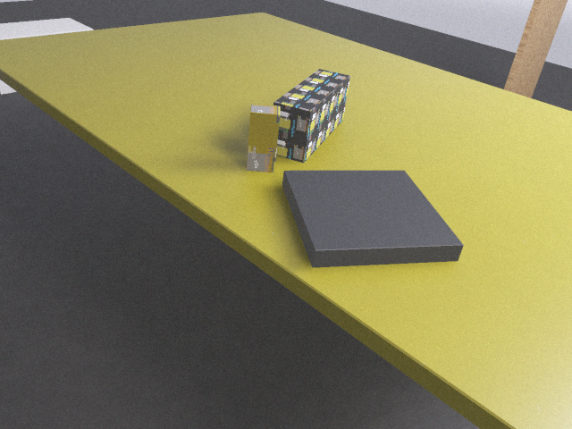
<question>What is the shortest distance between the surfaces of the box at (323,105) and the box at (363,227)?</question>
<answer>~7.8 cm</answer>
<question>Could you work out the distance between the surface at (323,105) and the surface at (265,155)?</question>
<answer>~15.5 cm</answer>
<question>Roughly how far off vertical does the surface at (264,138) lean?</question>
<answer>~0 degrees</answer>
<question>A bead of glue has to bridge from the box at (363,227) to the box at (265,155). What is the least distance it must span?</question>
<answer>~4.4 cm</answer>
